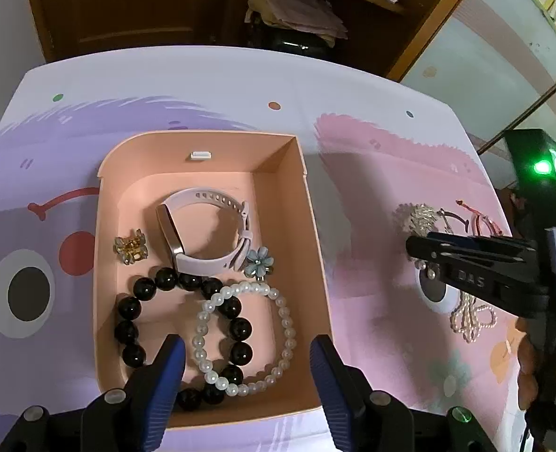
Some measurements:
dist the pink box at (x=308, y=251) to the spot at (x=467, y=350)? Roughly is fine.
22 centimeters

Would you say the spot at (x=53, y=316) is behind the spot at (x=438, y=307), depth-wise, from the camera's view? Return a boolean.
False

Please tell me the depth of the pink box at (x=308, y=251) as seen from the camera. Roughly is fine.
18 centimeters

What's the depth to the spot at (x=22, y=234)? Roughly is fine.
16 centimeters

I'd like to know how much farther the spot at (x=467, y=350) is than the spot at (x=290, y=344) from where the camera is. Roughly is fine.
5 centimeters

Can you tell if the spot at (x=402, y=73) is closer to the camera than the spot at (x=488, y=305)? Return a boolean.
False

